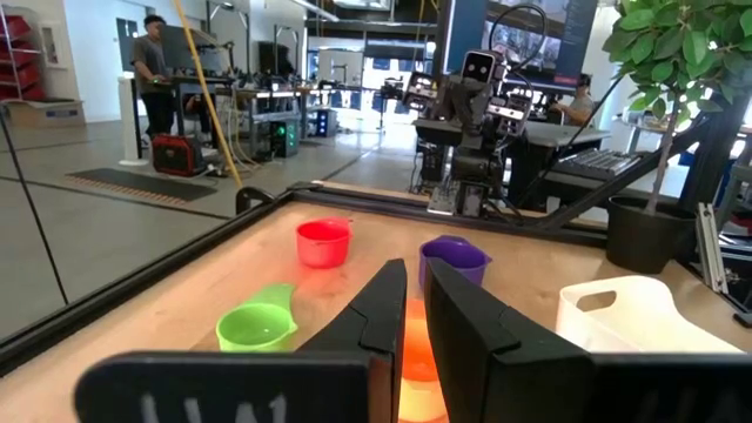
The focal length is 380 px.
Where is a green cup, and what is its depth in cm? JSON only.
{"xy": [257, 326], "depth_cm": 37.1}
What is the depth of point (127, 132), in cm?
398.7
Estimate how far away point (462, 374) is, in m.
0.072
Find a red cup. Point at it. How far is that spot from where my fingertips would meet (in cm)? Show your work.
Where the fingertips would meet: pixel (414, 282), depth ≈ 11.0 cm
Red cup: pixel (323, 242), depth ≈ 50.9 cm
Ahead = object depth - fingertip depth = 50.9 - 11.0 = 39.9 cm
Right of the fingertips ≈ -8.4 cm
Down from the fingertips ≈ 1.7 cm
Total distance = √(ahead² + right² + down²) = √(39.9² + (-8.4)² + 1.7²) = 40.8 cm
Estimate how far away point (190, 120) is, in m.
4.314
